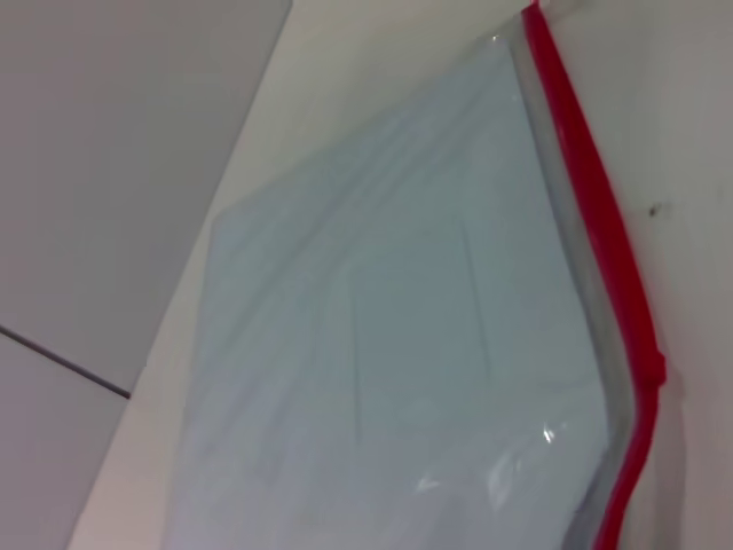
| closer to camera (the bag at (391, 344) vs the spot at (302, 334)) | the bag at (391, 344) |
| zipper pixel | (603, 229) |
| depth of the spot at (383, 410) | 29 cm |
